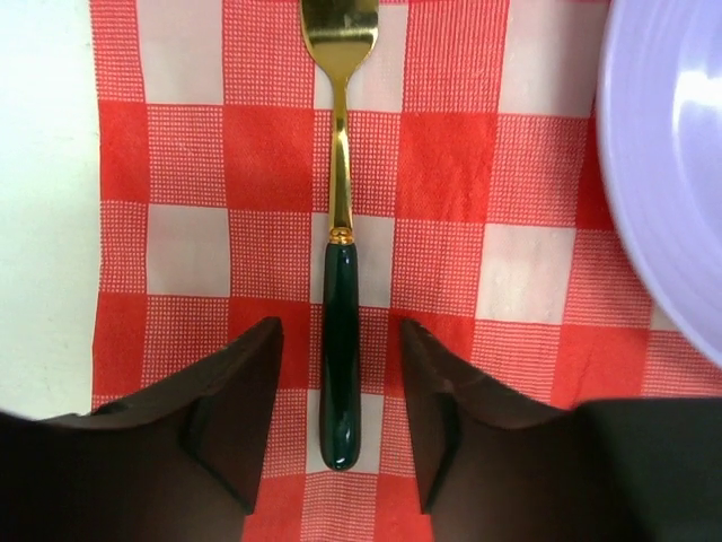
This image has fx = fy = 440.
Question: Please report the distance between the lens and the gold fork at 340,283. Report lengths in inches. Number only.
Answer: 5.7

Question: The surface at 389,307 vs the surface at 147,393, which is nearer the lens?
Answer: surface at 147,393

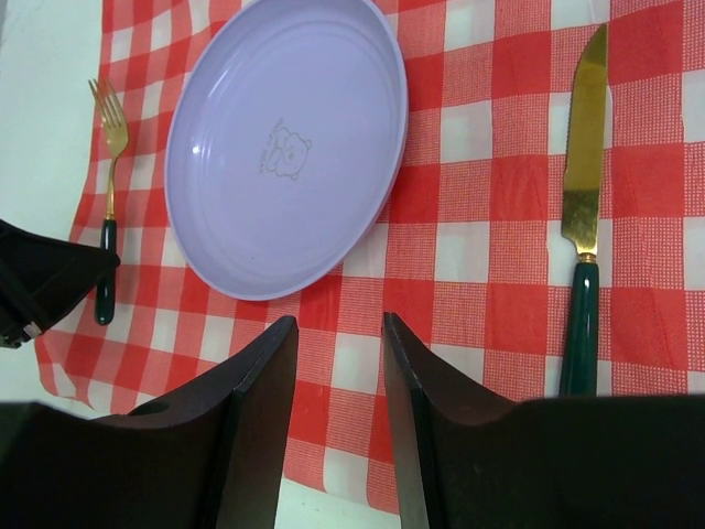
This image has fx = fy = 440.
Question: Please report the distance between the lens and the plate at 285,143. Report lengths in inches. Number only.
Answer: 11.4

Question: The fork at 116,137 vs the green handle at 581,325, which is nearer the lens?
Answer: green handle

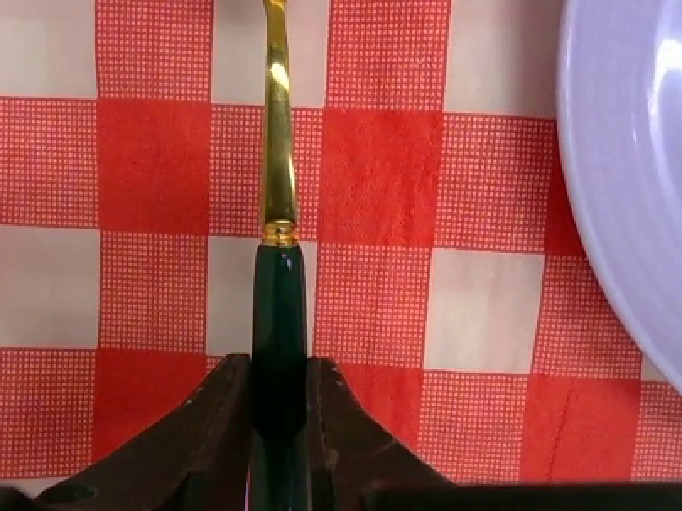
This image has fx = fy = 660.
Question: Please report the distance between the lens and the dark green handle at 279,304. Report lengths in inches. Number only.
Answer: 5.5

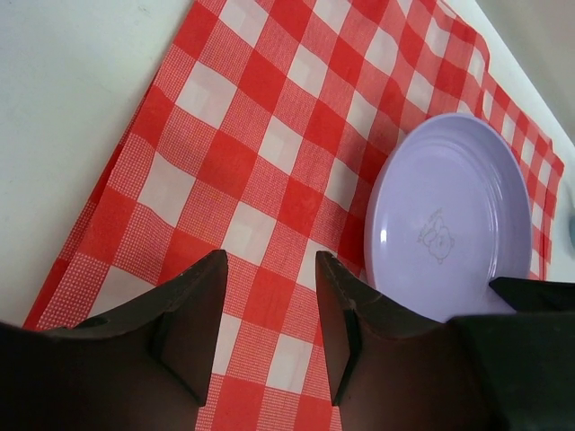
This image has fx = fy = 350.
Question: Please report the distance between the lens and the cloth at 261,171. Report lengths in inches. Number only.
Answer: 8.8

